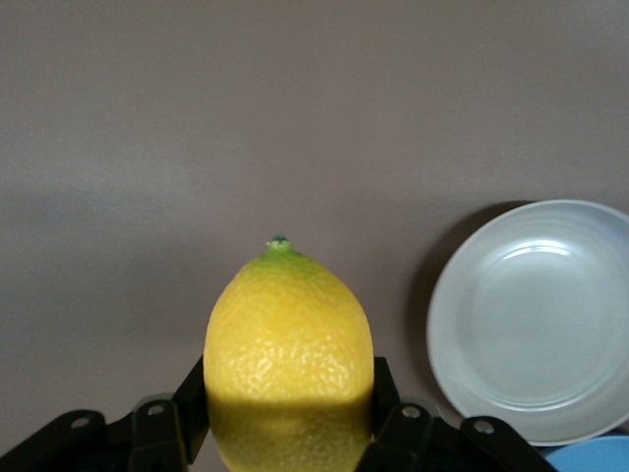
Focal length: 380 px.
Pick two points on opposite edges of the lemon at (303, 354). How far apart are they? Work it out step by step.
Actual size ≈ 6.0 cm
Edge pixels: (203, 354), (372, 354)
Size in pixels = 372 − 203 = 169 px
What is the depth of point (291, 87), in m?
0.30
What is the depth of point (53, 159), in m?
0.30
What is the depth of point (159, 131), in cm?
29.8
